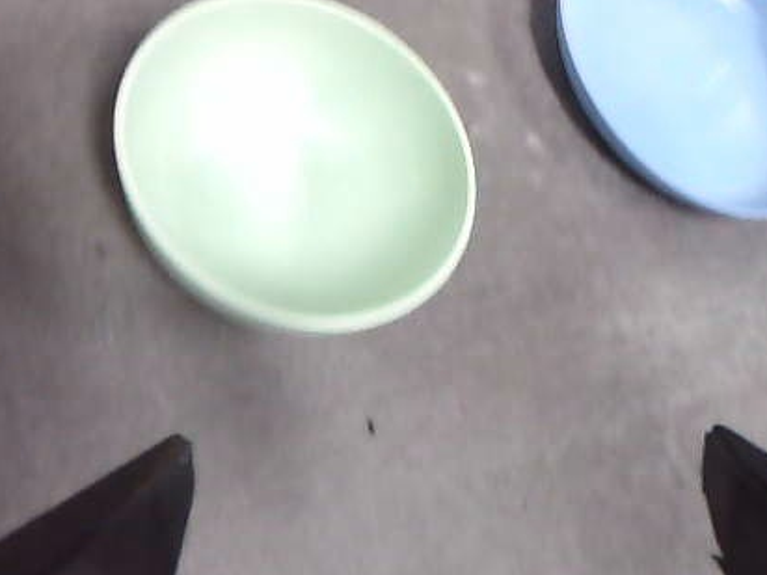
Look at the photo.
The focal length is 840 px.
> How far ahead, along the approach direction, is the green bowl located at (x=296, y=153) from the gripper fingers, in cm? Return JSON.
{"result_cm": 25.0}
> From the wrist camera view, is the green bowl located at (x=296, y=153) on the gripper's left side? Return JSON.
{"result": true}
